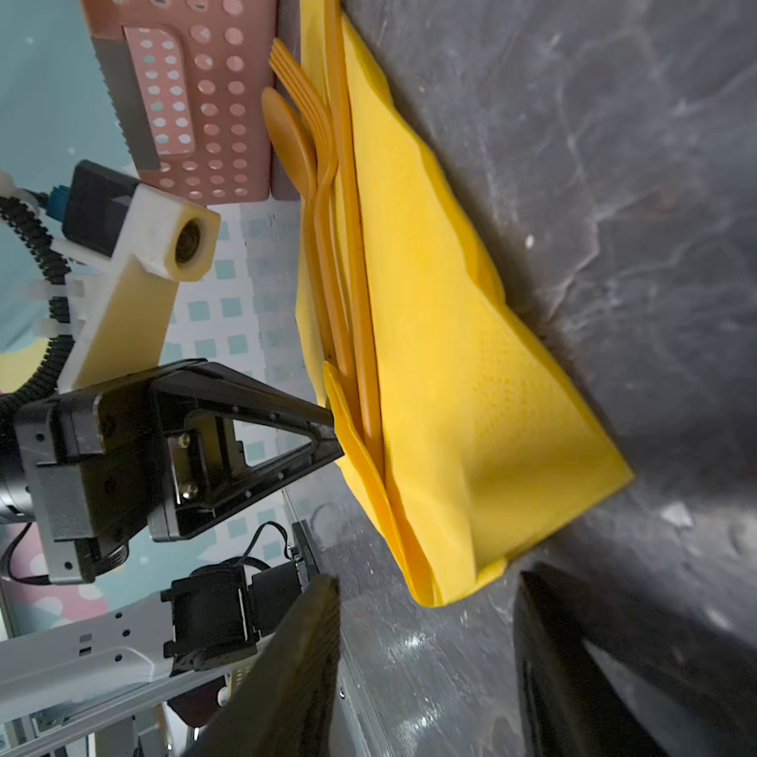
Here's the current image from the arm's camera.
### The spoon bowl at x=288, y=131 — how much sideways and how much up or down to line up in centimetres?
5.7 centimetres left / 8.8 centimetres up

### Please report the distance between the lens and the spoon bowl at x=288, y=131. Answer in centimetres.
18.3 centimetres

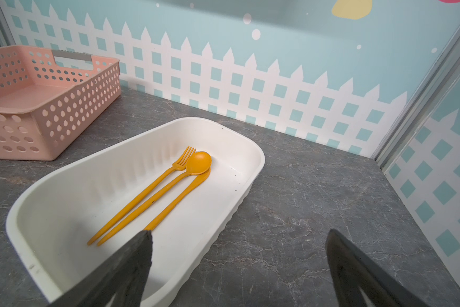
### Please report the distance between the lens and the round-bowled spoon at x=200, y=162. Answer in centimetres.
29.4 centimetres

